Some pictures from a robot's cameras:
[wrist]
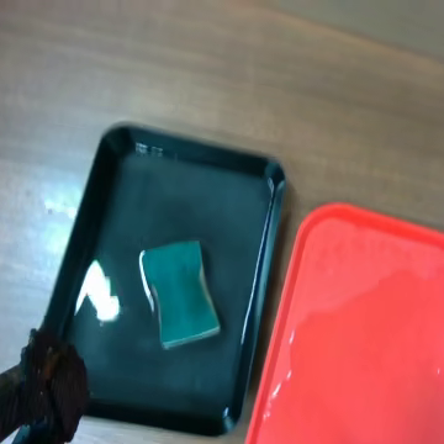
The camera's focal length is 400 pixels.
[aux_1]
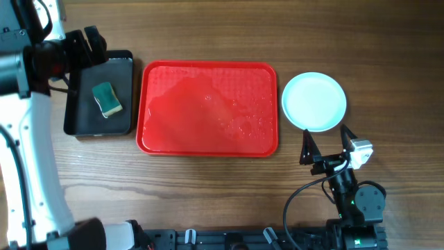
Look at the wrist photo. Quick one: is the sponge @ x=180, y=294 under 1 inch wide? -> No.
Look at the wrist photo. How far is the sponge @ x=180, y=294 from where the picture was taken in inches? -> 14.6 inches.
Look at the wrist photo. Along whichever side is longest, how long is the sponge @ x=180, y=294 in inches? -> 3.7 inches.
